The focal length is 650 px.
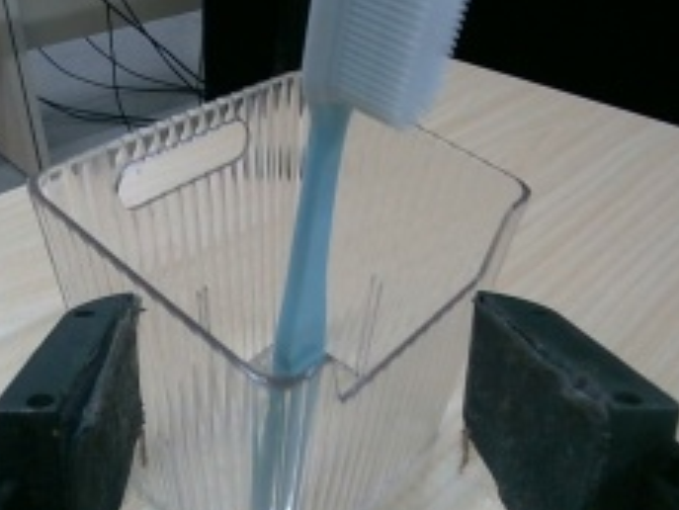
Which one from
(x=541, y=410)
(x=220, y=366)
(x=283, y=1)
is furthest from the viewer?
(x=283, y=1)

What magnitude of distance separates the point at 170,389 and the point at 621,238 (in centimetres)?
28.9

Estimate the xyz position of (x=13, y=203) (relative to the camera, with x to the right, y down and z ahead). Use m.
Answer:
(-0.183, -0.030, 0.343)

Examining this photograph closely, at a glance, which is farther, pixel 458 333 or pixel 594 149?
pixel 594 149

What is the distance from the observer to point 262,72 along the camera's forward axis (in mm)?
1442

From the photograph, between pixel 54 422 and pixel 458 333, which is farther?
pixel 458 333

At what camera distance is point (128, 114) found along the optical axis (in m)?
1.721

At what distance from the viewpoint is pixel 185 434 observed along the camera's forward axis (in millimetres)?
155

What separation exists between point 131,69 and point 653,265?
5.898 ft

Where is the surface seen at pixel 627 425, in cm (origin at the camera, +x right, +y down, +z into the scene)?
(3.1, 1.8, 7.2)

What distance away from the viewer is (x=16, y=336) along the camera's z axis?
0.261 metres

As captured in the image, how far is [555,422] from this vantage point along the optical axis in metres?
0.082

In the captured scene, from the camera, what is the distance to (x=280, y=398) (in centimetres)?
12.1

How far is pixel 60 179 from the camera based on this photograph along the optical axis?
0.522 ft

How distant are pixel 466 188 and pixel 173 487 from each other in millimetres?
124

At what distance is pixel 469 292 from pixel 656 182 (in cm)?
28.9

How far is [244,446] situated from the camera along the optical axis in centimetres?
13.8
